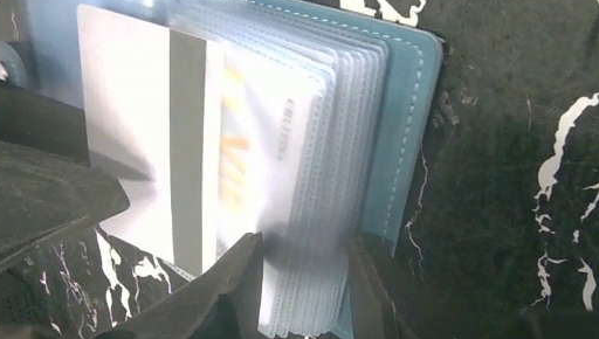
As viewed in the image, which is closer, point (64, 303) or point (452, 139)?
point (452, 139)

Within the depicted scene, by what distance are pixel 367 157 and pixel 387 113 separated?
13 millimetres

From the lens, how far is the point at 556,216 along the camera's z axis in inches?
4.72

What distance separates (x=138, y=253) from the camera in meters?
0.235

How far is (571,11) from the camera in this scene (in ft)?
0.344

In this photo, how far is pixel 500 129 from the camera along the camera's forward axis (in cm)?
12.1

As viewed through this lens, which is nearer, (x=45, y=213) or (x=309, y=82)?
(x=309, y=82)

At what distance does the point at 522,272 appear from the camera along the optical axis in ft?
0.424

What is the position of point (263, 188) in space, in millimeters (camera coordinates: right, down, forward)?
(-10, 5, 142)

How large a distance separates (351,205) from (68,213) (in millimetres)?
84

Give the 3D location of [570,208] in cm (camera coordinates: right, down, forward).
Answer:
(6.4, 0.9, 11.7)

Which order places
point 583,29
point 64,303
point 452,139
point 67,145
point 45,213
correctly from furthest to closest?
1. point 64,303
2. point 67,145
3. point 45,213
4. point 452,139
5. point 583,29

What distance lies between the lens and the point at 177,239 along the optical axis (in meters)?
0.174

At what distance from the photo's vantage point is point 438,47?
0.122 m

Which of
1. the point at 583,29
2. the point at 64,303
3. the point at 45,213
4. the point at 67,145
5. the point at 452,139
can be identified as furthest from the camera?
the point at 64,303

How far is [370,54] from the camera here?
123 millimetres

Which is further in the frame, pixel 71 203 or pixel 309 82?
pixel 71 203

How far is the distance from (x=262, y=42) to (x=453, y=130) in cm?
5.3

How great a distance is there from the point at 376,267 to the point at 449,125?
0.044m

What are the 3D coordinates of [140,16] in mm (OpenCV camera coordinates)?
(-47, -45, 151)

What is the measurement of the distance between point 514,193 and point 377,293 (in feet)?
0.169

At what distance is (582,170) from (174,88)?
10.9 centimetres

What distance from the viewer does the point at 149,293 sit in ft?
0.795
